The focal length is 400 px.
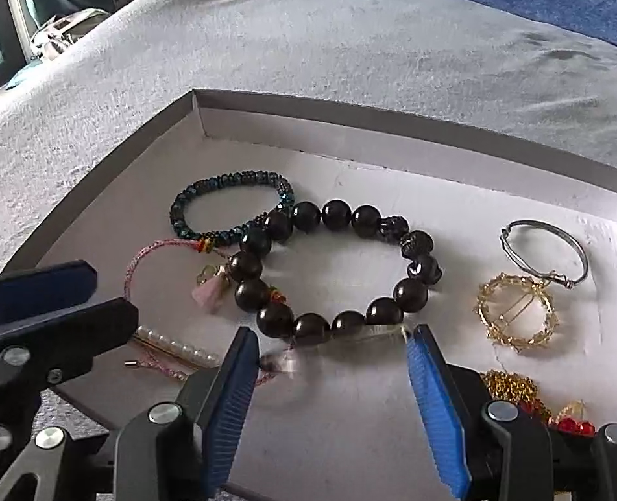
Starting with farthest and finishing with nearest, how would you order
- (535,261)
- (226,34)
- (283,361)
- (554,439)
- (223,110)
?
1. (226,34)
2. (223,110)
3. (535,261)
4. (283,361)
5. (554,439)

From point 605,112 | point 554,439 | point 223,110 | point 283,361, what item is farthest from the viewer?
point 605,112

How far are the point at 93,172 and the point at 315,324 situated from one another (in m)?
0.138

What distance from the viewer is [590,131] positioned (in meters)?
0.273

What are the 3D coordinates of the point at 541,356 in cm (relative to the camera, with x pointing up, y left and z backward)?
(-4.6, -9.8, -14.5)

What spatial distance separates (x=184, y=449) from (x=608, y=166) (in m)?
0.234

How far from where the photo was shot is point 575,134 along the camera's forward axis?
0.269 m

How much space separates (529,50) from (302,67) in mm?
288

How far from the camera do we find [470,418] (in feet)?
0.241

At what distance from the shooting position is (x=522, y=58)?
14.38 inches

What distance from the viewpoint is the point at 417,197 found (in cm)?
21.1

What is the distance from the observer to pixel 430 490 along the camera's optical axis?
116 millimetres

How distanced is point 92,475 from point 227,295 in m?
0.114

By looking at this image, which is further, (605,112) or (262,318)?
(605,112)

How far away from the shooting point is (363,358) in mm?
152

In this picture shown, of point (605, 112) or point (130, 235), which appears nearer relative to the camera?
point (130, 235)

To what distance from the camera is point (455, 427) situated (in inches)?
2.84

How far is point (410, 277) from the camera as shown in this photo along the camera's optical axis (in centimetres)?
16.5

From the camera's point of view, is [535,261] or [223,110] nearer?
[535,261]

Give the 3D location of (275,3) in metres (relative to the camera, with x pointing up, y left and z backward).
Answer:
(0.359, 0.053, -0.501)

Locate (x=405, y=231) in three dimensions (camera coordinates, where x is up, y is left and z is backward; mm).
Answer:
(9, -46, -184)

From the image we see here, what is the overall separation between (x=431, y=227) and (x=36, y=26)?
2001 mm

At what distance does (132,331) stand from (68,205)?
0.297ft
